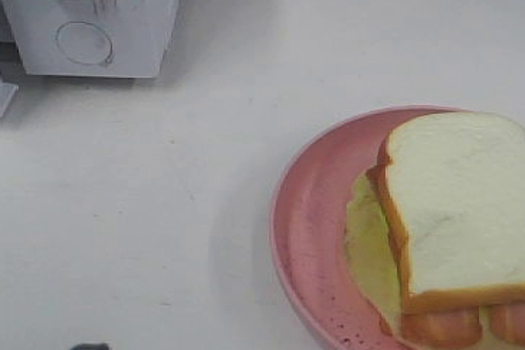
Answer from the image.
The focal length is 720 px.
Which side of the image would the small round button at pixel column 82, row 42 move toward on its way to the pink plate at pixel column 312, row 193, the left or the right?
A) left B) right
B
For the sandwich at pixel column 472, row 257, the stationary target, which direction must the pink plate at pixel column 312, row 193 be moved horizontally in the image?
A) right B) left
A
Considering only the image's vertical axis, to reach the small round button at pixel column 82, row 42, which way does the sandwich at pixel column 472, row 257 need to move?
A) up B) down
A
